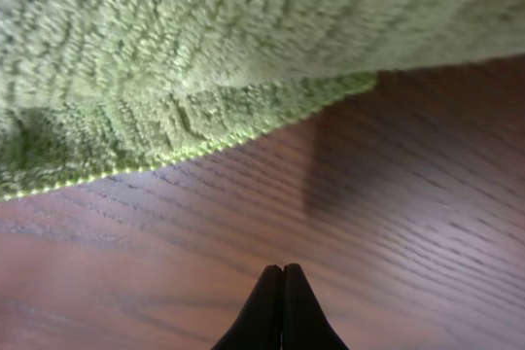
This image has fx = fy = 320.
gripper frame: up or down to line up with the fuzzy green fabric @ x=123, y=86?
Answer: up
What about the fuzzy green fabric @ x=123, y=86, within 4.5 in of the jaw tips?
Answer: yes
